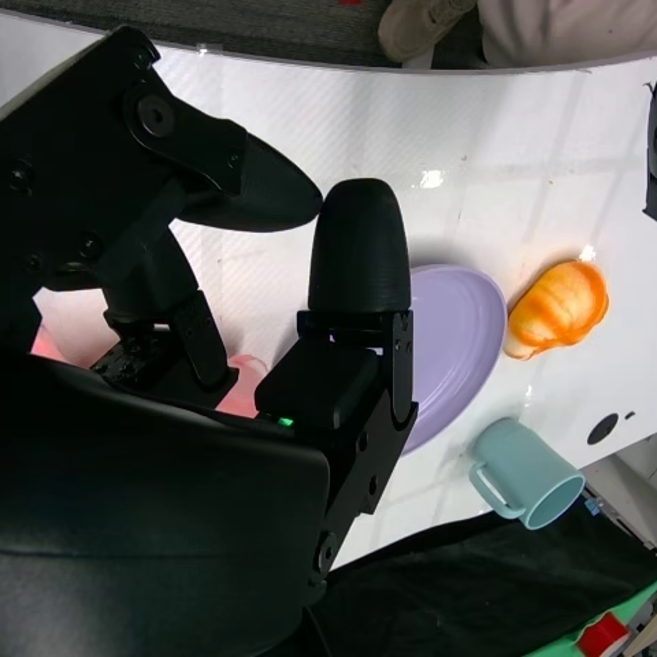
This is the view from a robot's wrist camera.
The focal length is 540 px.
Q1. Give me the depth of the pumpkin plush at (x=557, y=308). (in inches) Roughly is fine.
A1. 18 in

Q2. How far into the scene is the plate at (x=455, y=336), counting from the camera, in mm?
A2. 457 mm

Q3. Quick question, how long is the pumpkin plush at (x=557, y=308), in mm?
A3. 108 mm

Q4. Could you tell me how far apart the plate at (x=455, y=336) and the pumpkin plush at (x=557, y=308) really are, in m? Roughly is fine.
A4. 0.09 m

